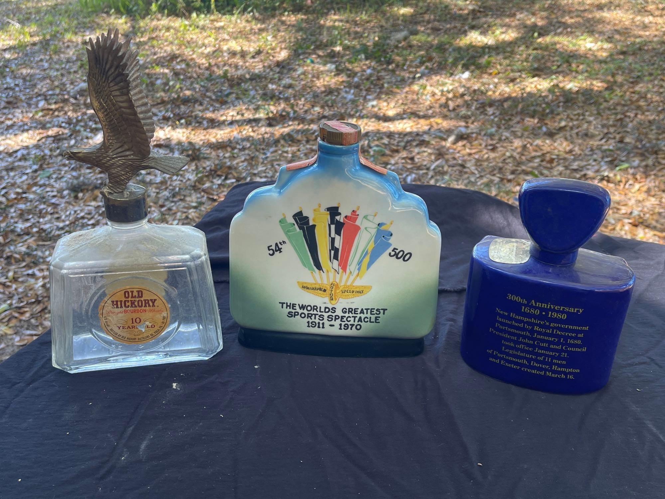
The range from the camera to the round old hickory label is 80 cm.
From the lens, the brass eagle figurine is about 75 cm away.
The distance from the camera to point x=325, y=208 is 79 cm.
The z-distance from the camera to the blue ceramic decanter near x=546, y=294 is 76 cm.
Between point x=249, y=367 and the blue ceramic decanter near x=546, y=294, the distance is 29 cm.
